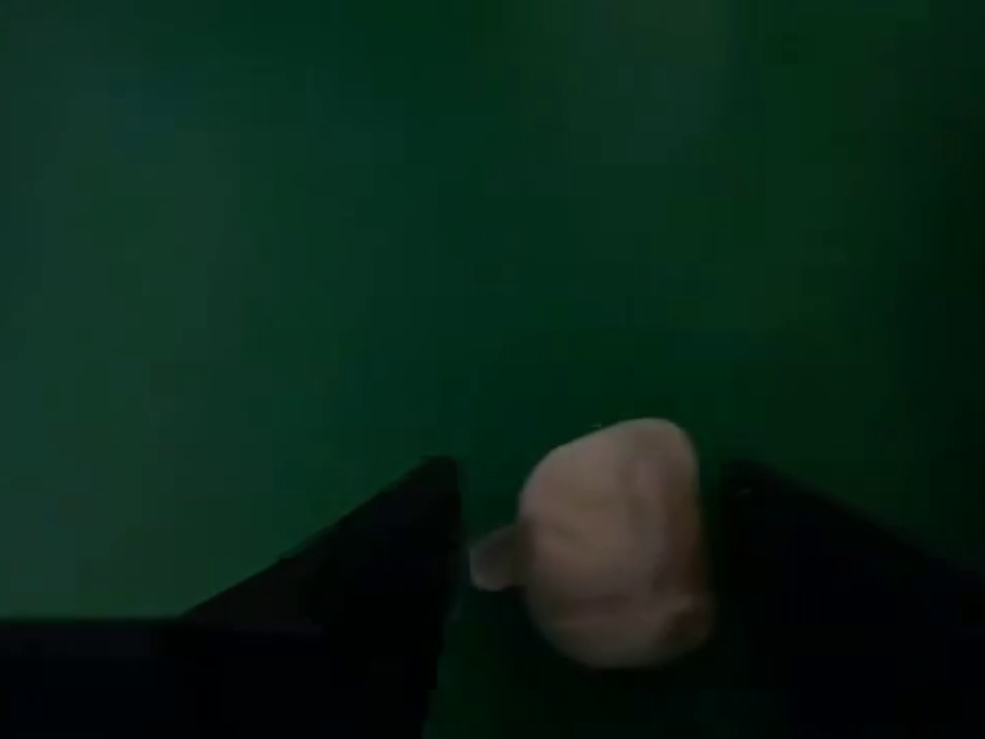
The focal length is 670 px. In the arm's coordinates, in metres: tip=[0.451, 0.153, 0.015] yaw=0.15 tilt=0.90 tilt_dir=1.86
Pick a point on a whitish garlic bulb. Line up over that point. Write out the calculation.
Whitish garlic bulb: at (610, 538)
Where the gripper would land: (601, 490)
Offset right in the image ≈ 0.002 m
Offset up in the image ≈ -0.012 m
Image right, in the arm's axes = (cos(yaw), sin(yaw)) = (cos(0.15), sin(0.15)) = (0.989, 0.149)
Image up, in the arm's axes = (-sin(yaw), cos(yaw)) = (-0.149, 0.989)
Move = offset right × image right + offset up × image up = 0.002 × (0.989, 0.149) + (-0.012) × (-0.149, 0.989) = (0.004, -0.012) m
Target = tip + move = (0.451, 0.153) + (0.004, -0.012) = (0.455, 0.141) m
Length of the move = √(0.004² + (-0.012)²) = 0.013 m
Already lined up (within 0.02 m)? 0.013 < 0.02, so yes
